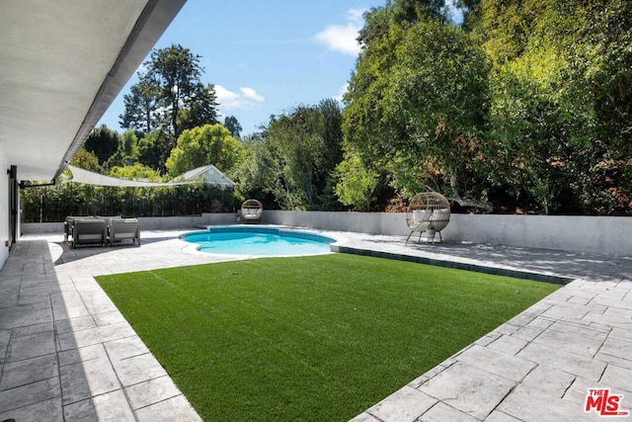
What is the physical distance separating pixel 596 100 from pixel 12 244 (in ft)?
48.0

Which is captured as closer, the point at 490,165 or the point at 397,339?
the point at 397,339

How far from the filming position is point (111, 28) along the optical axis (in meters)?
2.01

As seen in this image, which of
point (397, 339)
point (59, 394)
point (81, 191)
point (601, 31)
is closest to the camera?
point (59, 394)

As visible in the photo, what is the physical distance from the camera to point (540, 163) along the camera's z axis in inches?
367

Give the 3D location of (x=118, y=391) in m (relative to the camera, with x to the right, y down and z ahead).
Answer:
(-1.29, 1.18, 2.23)

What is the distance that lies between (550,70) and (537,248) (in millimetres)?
4364

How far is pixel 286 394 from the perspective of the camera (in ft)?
7.27

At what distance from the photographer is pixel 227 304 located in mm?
4137

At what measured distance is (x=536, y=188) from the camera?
9.29m

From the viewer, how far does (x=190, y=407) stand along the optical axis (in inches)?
80.6

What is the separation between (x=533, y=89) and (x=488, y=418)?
8.49 m

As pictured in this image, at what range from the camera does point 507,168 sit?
393 inches

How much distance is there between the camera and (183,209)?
16.6 m

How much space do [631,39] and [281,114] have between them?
13.1 metres

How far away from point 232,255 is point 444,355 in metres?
5.80

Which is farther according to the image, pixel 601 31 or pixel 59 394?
pixel 601 31

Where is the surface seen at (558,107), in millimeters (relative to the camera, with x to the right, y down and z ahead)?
(5818, -2489, 8195)

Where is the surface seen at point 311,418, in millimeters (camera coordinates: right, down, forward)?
(-26, 1200, 1976)

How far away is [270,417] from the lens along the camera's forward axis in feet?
6.49

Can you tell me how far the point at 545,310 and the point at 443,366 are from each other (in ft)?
7.15

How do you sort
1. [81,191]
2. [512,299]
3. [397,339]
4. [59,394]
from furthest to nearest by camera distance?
1. [81,191]
2. [512,299]
3. [397,339]
4. [59,394]
